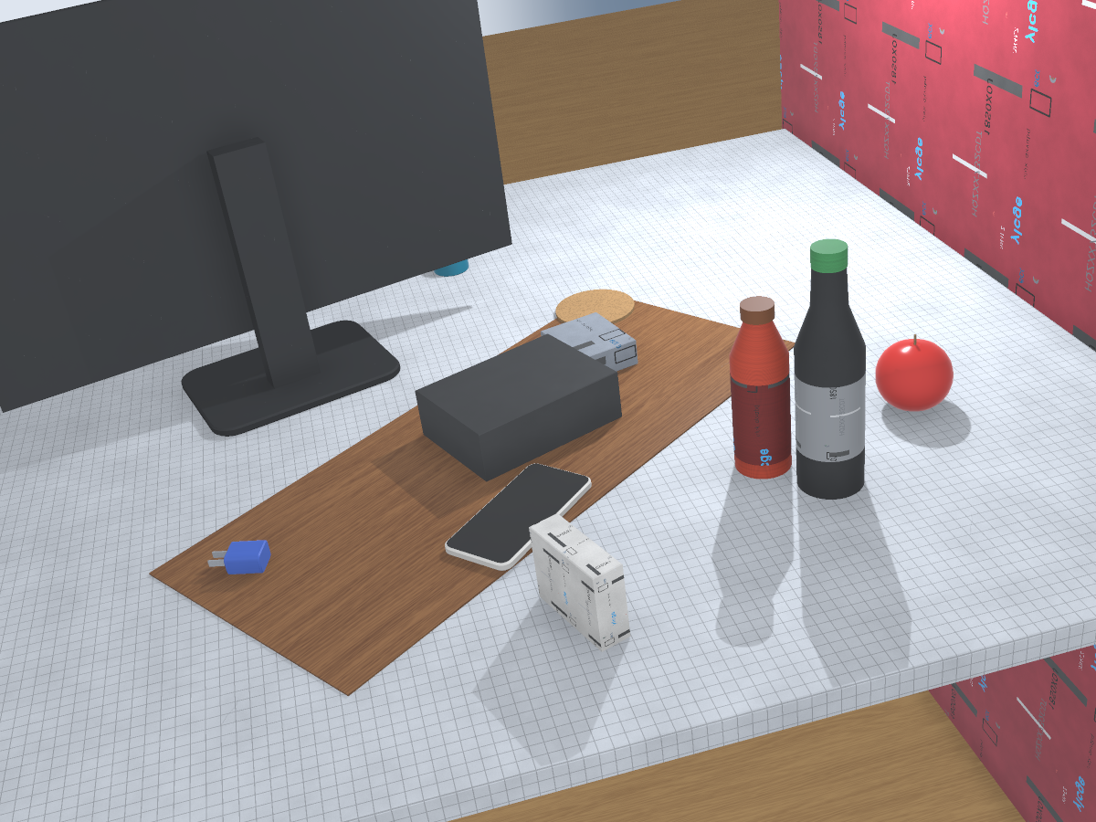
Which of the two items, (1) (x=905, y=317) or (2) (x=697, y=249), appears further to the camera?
(2) (x=697, y=249)

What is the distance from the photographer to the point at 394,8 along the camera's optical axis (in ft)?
4.361

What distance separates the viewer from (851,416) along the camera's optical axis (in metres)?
1.084

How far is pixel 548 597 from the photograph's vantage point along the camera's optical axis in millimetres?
1041

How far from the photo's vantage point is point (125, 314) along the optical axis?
1319mm

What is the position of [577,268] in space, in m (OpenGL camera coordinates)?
(0.038, 0.182, -1.614)

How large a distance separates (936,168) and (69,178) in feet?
3.213

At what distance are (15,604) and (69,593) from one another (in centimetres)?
4.8

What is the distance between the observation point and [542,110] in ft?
15.039

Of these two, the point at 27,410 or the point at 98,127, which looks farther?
the point at 27,410

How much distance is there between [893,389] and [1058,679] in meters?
0.539

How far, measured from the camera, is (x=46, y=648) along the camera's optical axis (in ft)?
3.531

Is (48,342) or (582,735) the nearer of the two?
(582,735)

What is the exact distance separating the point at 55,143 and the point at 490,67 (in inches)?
161.57

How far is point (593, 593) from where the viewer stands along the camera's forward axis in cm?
96.1

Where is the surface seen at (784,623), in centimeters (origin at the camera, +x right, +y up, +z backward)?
(18.5, -16.6, -99.4)

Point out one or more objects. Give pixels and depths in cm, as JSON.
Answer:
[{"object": "bottle", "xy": [760, 393], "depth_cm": 111.8}]

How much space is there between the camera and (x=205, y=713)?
3.227 feet
